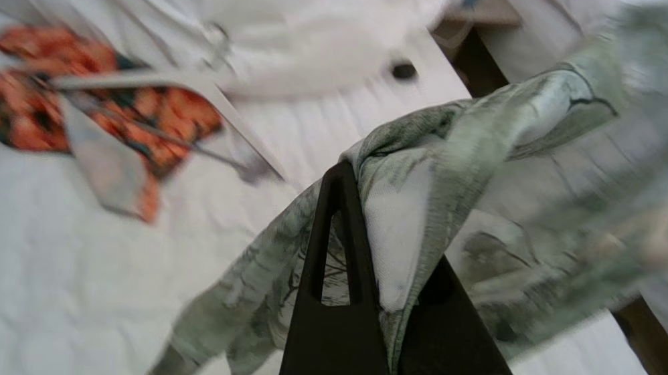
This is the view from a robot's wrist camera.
### What's the depth to the spot at pixel 520,73?
approx. 157.3 cm

### Please tell me the depth of the spot at pixel 56,18 as seen from the camera.
approx. 80.9 cm

### Depth difference? the spot at pixel 326,125 vs. the spot at pixel 213,238.
approx. 21.8 cm

### How far apart, point to point, are the spot at pixel 81,328 and the spot at pixel 132,354?
approx. 7.8 cm

### Please estimate how far the spot at pixel 229,170 lies from the spot at pixel 56,18.
approx. 45.3 cm

### Say whether the spot at pixel 229,170 is located less than 30 cm from the camera that shot this.
no

